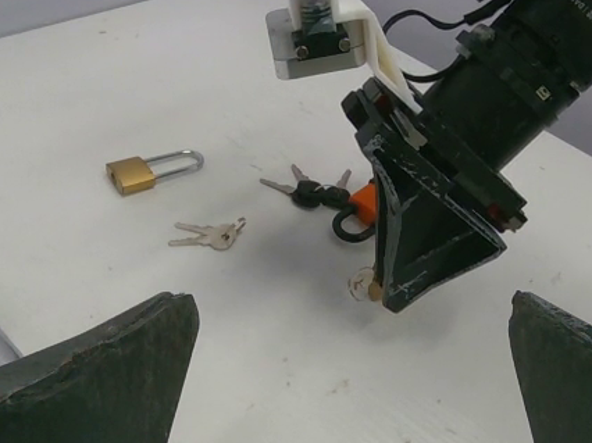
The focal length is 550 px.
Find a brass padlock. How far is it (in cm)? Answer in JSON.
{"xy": [132, 175], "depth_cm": 40.6}
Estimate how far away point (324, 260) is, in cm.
40.2
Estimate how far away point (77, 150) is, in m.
0.429
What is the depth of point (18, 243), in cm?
35.8
